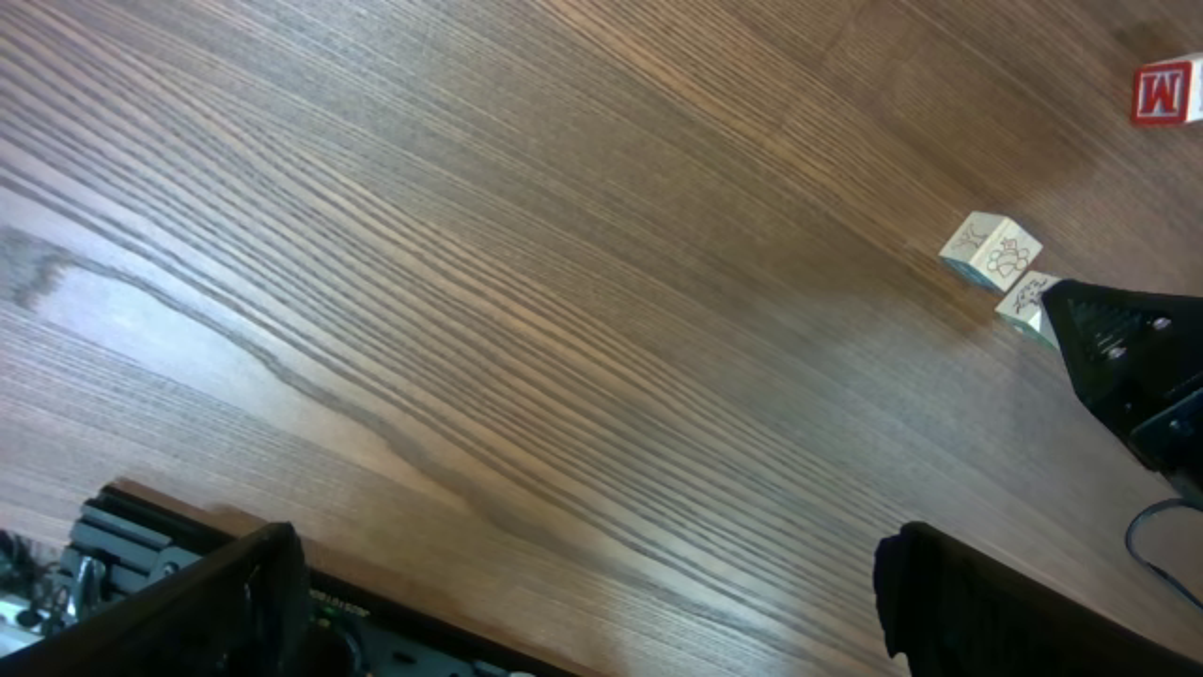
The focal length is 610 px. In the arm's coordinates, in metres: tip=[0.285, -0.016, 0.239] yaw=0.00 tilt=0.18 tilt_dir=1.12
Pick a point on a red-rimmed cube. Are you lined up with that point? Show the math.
Red-rimmed cube: pixel (1168, 104)
Spot straight below the gripper: (565, 266)
Error right in the picture ≈ 0.314 m
Error up in the picture ≈ 0.089 m
Picture right, in the arm's axes = (cos(yaw), sin(yaw)) = (cos(0.00), sin(0.00)) = (1.000, 0.000)
Picture up, in the arm's axes = (-sin(yaw), cos(yaw)) = (0.000, 1.000)
Move = error right · picture right + error up · picture up = 0.314 · (1.000, 0.000) + 0.089 · (0.000, 1.000) = (0.314, 0.089) m
Target = tip + move = (0.285, -0.016) + (0.314, 0.089) = (0.599, 0.073) m
Length of the move = √(0.314² + 0.089²) = 0.326 m
Lined up (within 0.02 m)? 0.326 ≥ 0.02, so no
